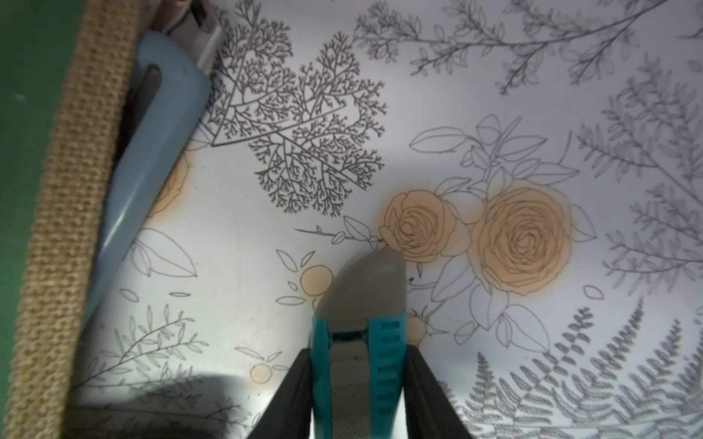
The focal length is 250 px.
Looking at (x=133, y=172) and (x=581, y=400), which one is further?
(x=581, y=400)

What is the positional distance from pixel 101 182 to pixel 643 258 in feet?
0.638

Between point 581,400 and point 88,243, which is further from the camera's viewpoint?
point 581,400

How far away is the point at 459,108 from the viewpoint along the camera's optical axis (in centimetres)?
8.9

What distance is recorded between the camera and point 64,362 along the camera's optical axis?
0.251ft

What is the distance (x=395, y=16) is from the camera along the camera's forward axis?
85 mm

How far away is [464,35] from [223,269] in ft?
0.386

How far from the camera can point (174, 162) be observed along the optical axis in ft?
0.278

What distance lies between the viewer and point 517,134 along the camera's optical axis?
0.090 meters

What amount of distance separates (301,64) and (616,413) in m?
0.182

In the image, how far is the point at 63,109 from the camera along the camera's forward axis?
7.1 centimetres

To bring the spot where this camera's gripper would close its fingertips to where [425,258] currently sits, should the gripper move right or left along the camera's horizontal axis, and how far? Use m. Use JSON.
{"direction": "right", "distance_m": 0.027}

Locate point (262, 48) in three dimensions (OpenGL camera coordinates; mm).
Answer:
(-32, 56, -85)

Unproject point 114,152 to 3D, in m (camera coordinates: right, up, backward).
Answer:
(-0.076, 0.020, -0.077)

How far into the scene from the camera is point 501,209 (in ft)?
0.305

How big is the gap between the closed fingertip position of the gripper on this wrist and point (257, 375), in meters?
0.040

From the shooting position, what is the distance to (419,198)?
9.2cm

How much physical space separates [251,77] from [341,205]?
52 millimetres

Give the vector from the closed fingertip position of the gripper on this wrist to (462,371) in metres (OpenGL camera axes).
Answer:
(0.043, -0.006, -0.004)

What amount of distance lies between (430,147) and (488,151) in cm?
2.2

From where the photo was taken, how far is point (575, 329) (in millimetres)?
99

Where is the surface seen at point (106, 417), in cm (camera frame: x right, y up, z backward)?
(-10.0, -7.3, -9.8)

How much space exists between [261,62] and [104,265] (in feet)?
0.277

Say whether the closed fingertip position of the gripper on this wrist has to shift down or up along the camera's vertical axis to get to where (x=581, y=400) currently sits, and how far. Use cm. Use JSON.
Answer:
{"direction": "down", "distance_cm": 1.9}
